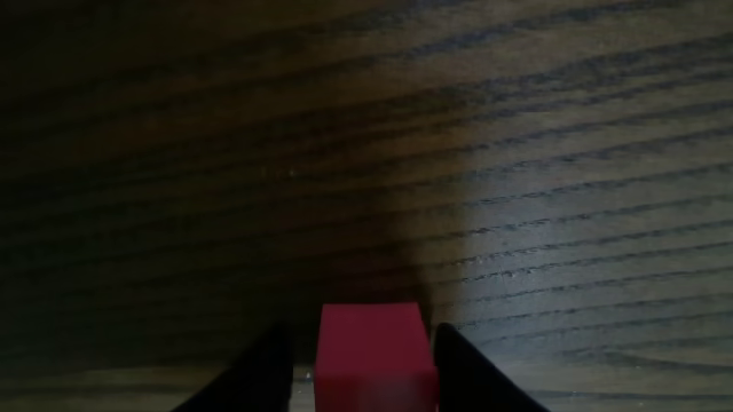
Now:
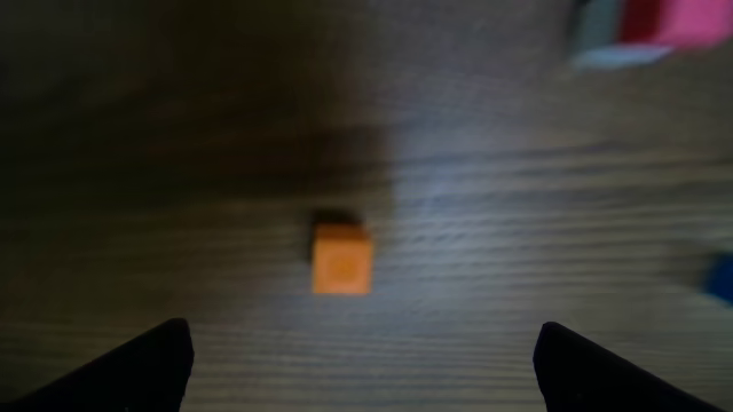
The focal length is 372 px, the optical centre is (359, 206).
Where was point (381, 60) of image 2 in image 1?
out of view
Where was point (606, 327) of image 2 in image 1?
out of view
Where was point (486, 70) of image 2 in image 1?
out of view
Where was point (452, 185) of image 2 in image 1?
out of view
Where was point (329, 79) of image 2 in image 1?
out of view
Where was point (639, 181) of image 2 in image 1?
out of view
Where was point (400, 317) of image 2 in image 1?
out of view
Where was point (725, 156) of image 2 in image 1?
out of view
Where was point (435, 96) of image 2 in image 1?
out of view
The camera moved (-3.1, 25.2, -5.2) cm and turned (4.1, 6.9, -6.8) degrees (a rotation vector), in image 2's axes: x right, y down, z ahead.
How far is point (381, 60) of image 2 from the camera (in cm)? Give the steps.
Same point in image 1: out of view, so can't triangulate
Depth by eye ≈ 18.2 cm
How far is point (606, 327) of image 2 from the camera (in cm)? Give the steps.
Same point in image 1: out of view, so can't triangulate
Depth by eye ≈ 22.8 cm
